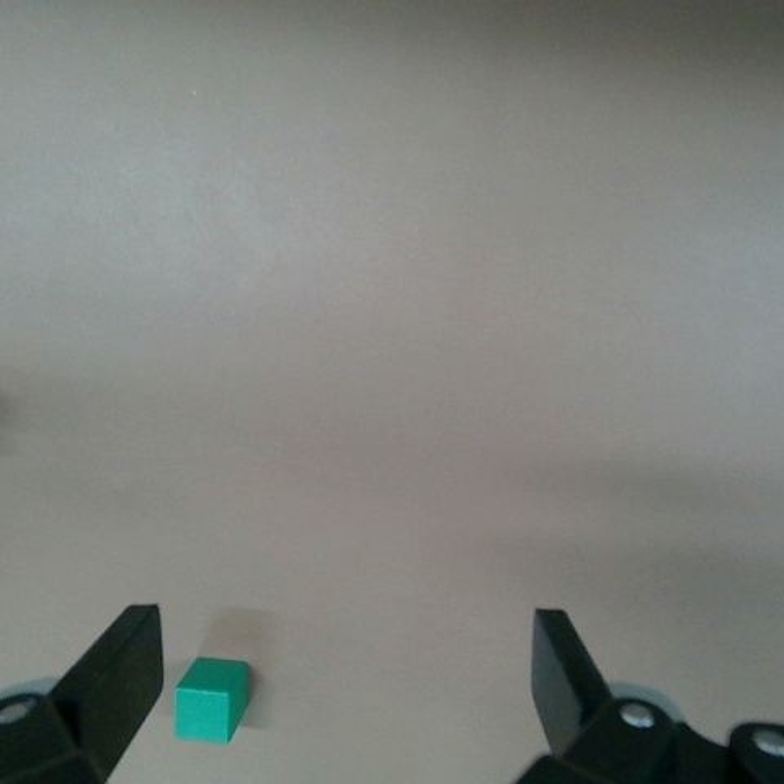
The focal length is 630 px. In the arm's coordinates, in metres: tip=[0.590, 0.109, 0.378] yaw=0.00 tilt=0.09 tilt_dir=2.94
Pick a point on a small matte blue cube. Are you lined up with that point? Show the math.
Small matte blue cube: at (213, 694)
Going straight down, the gripper lands at: (418, 420)
Gap right in the image ≈ -0.175 m
Gap up in the image ≈ -0.231 m
Image right, in the arm's axes = (cos(yaw), sin(yaw)) = (cos(0.00), sin(0.00)) = (1.000, 0.000)
Image up, in the arm's axes = (-sin(yaw), cos(yaw)) = (0.000, 1.000)
Move = gap right * image right + gap up * image up = -0.175 * (1.000, 0.000) + (-0.231) * (0.000, 1.000) = (-0.175, -0.231) m
Goal = tip + move = (0.590, 0.109) + (-0.175, -0.231) = (0.415, -0.122) m
Distance to move = sqrt((-0.175)^2 + (-0.231)^2) = 0.290 m
Lined up (within 0.02 m)? 0.290 >= 0.02, so no
